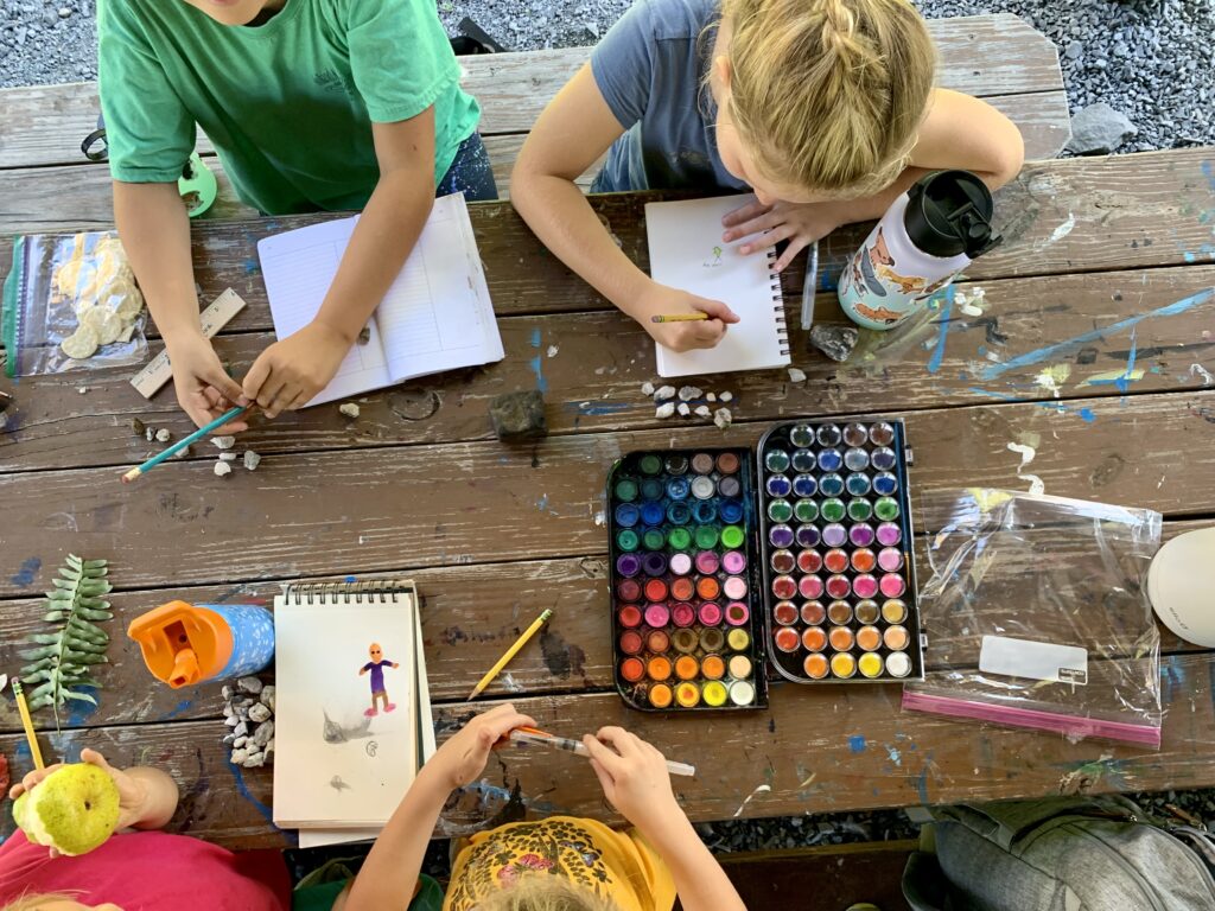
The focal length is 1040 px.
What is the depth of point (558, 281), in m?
1.027
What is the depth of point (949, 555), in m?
0.961
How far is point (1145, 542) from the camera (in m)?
0.957
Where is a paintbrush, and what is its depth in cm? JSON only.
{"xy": [580, 747], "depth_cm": 89.8}
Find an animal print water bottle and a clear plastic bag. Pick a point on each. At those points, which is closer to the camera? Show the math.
Animal print water bottle: pixel (917, 248), depth ≈ 84.4 cm
Clear plastic bag: pixel (1042, 615), depth ≈ 95.0 cm
Compare the depths: 84.4 < 95.0
Answer: animal print water bottle
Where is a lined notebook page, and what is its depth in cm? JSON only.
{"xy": [408, 307], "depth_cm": 101.6}
